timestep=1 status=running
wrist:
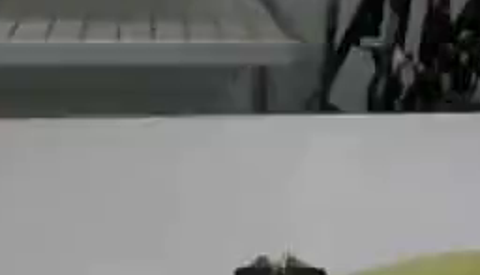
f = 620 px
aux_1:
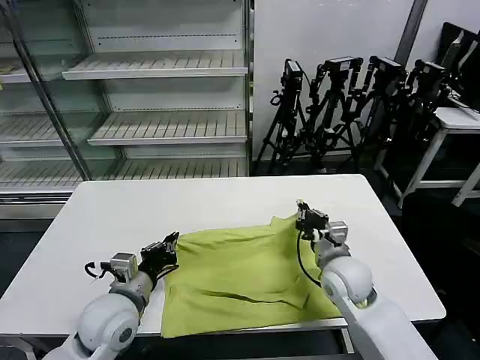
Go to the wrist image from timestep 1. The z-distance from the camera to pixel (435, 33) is 1.092 metres.
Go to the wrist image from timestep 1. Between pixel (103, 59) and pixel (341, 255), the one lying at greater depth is pixel (103, 59).
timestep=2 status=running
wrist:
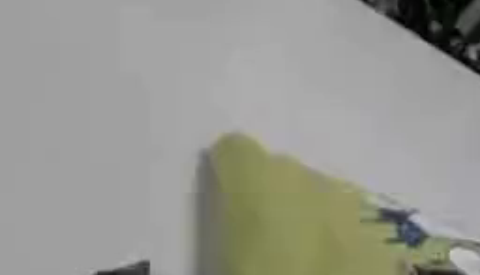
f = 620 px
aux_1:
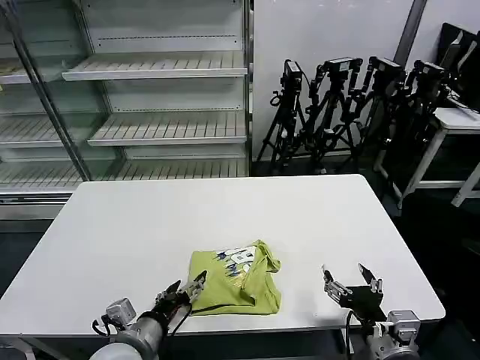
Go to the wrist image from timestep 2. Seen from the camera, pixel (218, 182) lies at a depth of 0.293 metres.
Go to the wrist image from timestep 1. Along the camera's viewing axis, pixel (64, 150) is 0.506 metres out.
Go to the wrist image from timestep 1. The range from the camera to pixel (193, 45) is 1.013 metres.
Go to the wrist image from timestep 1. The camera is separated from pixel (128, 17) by 1.143 metres.
